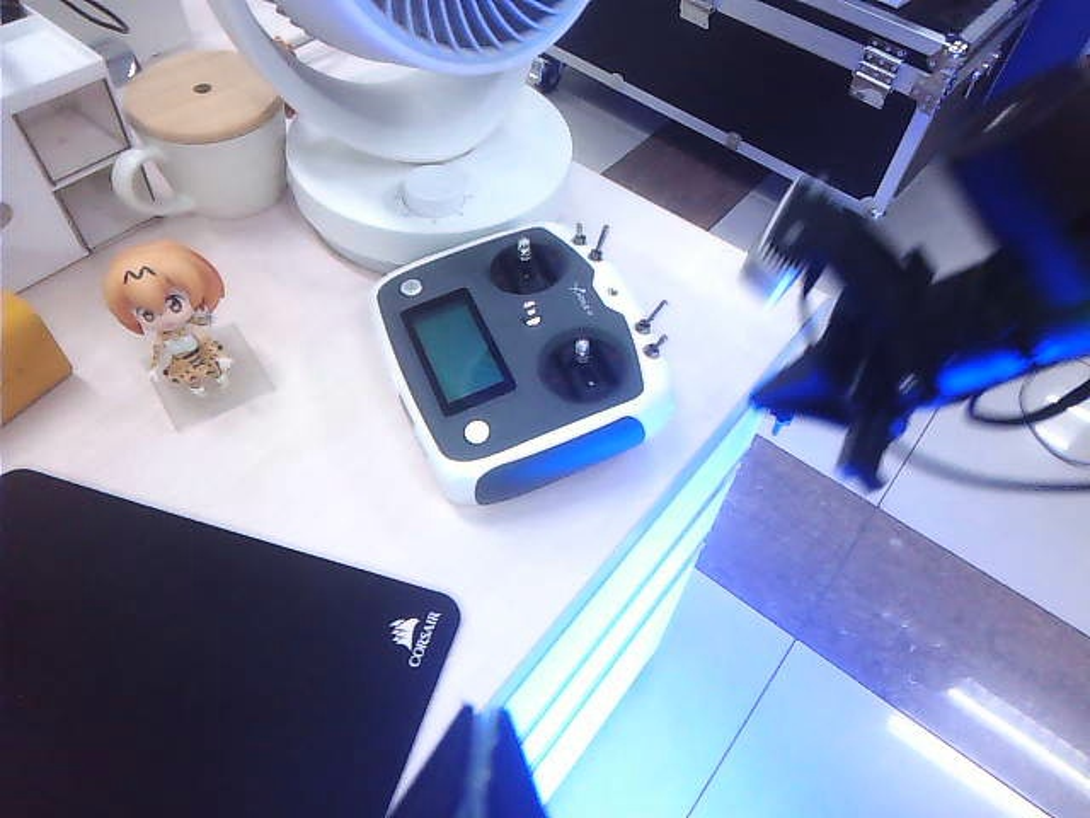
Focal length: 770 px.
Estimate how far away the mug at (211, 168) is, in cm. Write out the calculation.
Actual span: about 11.2 cm
Opposite edges: (113, 180), (285, 160)
Span in pixels = sqrt((285 - 113)^2 + (180 - 160)^2) = 173 px
Distance from the camera = focal length * actual span / span in pixels = 770 * 11.2 / 173 = 49.8 cm
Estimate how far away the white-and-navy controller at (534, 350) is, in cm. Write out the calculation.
Actual span: about 14.9 cm
Opposite edges: (404, 403), (639, 309)
Span in pixels = sqrt((639 - 404)^2 + (403 - 309)^2) = 253 px
Distance from the camera = focal length * actual span / span in pixels = 770 * 14.9 / 253 = 45.3 cm
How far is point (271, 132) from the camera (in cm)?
53.5
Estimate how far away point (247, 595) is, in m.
0.399
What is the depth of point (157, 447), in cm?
45.2
